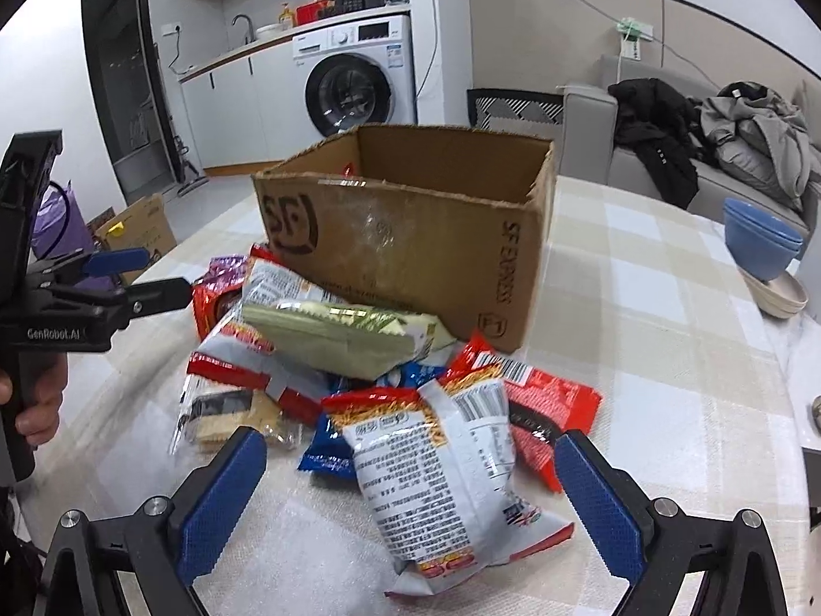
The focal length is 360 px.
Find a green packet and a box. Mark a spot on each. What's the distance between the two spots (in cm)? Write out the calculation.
Green packet: pixel (358, 342), depth: about 14.5 cm
Box: pixel (422, 219), depth: about 18.9 cm
Offset in the image plane: about 7.2 cm
Depth offset = 18.9 - 14.5 = 4.4 cm
Straight-line distance = sqrt(offset in the image plane^2 + depth offset^2) = sqrt(7.2^2 + 4.4^2) = 8.4 cm
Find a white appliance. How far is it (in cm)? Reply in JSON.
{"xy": [352, 70], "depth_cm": 135.7}
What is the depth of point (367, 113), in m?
1.587
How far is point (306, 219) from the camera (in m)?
0.229
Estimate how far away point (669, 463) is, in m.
0.163
